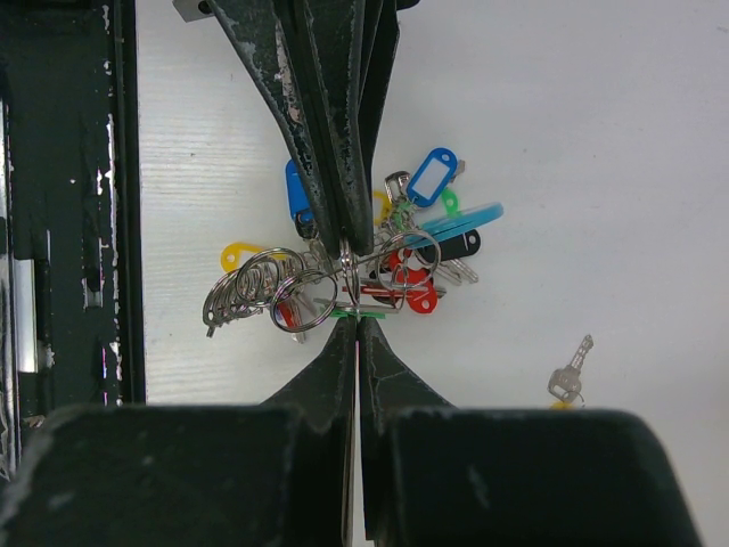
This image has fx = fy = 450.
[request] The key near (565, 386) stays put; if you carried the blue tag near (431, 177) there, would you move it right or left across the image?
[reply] right
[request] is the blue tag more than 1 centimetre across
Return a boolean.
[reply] true
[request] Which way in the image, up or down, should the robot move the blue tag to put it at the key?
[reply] down
